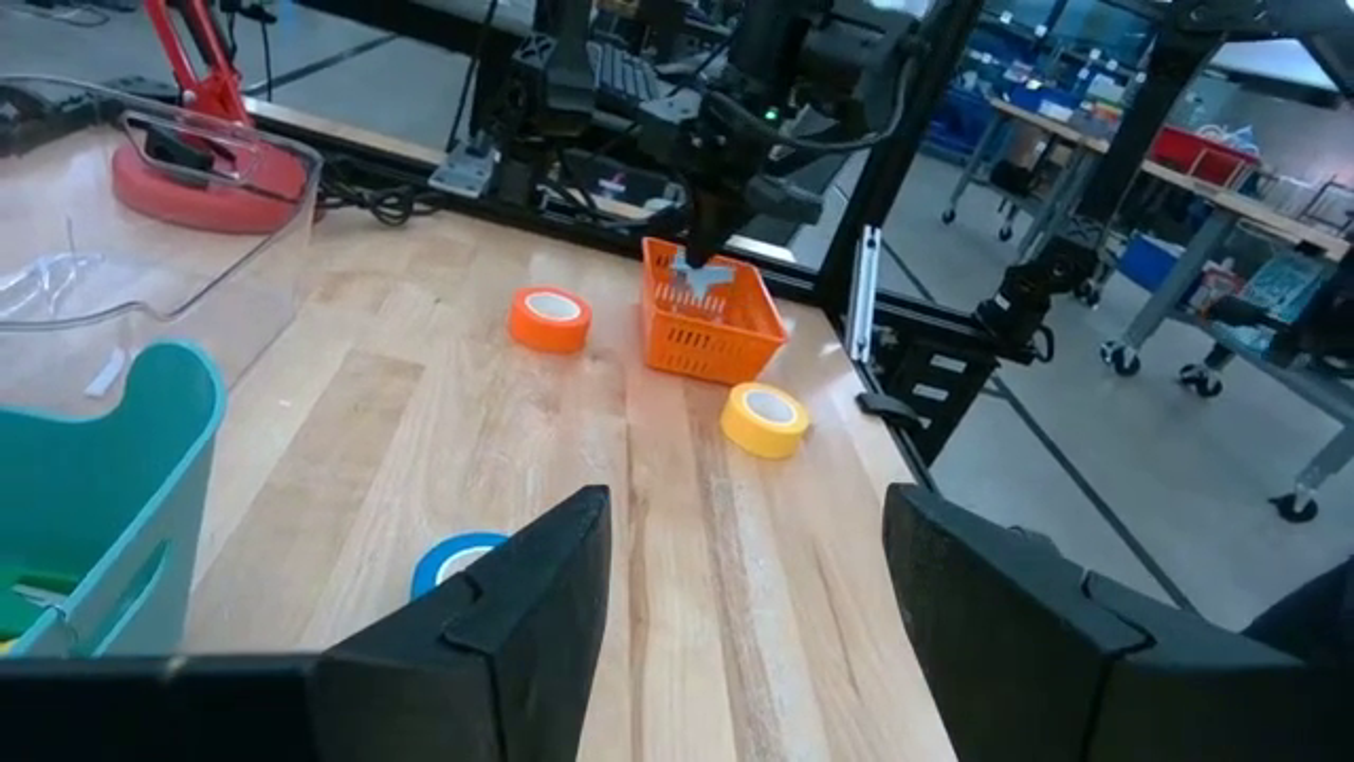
Prompt: I need the 3D location of the orange-red tape roll in the camera's coordinate frame (x right, y down, z forward). What is it in centimeters?
Response: (-9.7, -5.3, 51.4)

Prompt: in camera coordinates (x right, y down, z forward), what is the position of the yellow tape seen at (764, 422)? use centimeters.
Response: (5.8, 2.4, 48.2)

